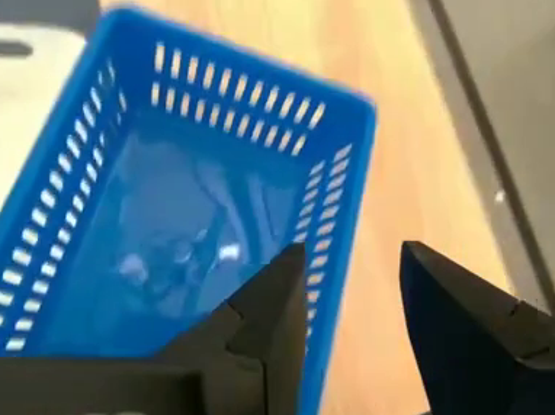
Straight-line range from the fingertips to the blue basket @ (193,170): 133 mm.
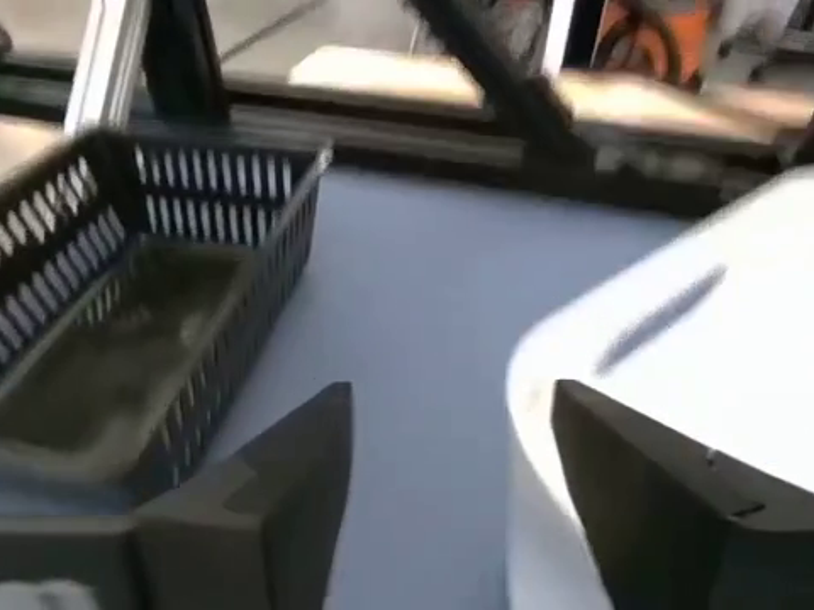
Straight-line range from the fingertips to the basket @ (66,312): 195 mm.
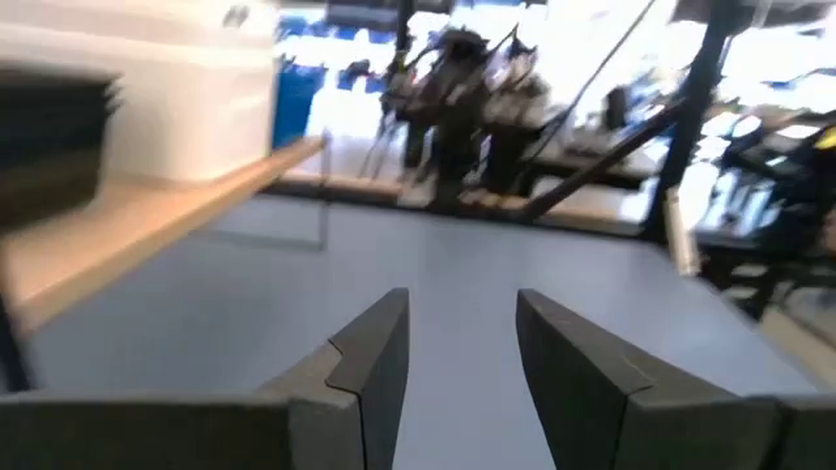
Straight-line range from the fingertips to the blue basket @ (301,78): 413 mm.
